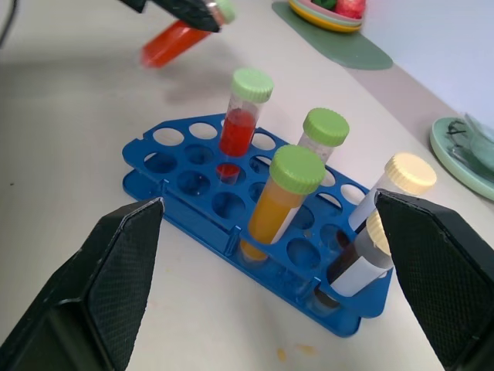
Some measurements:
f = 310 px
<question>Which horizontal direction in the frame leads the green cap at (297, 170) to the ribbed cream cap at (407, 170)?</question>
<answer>right</answer>
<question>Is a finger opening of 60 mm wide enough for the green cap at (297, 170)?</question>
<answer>yep</answer>
